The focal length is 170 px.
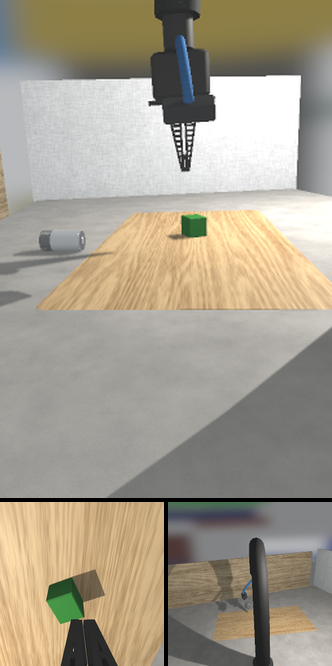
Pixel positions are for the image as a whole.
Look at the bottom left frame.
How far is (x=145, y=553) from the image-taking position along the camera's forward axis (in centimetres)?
19.8

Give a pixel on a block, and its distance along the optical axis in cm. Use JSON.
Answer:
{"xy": [65, 601], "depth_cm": 18.6}

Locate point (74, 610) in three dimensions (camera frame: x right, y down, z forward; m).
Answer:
(-0.008, 0.030, 0.193)

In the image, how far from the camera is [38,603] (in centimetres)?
22.7

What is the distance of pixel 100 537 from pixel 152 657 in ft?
0.745

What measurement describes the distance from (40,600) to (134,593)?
0.400ft

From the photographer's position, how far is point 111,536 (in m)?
0.185

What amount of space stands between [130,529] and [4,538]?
0.133 metres

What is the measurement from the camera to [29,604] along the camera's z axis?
228 millimetres

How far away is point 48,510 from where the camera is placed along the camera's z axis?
16.7 centimetres

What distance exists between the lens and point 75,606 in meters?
0.191

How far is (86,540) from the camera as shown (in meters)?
0.185

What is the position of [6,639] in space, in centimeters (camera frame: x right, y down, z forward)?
(-11.9, 8.7, 26.3)

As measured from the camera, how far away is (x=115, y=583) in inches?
8.54
